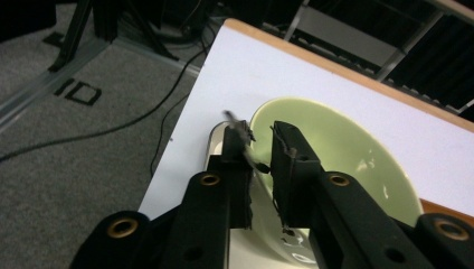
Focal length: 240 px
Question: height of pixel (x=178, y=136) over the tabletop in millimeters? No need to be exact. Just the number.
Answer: 0

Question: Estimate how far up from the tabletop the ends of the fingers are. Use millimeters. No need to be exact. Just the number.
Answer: 79

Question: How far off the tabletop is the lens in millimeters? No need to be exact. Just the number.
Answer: 158

